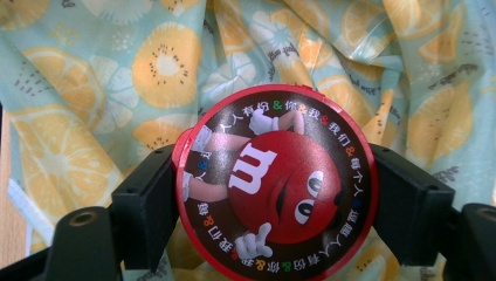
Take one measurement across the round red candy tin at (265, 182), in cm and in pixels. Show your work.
Real size: about 5.8 cm
Opposite edges: (177, 182), (377, 182)
Apparent size = 377 - 177 = 200 px
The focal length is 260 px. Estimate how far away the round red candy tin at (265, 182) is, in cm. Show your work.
Distance from the camera = focal length * real size / apparent size = 260 * 5.8 / 200 = 7.5 cm
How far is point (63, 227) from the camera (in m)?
0.056
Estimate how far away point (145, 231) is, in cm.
6.3
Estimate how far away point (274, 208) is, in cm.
6.9
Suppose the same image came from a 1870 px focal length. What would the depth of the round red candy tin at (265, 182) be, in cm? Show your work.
Distance from the camera = focal length * real size / apparent size = 1870 * 5.8 / 200 = 54.2 cm
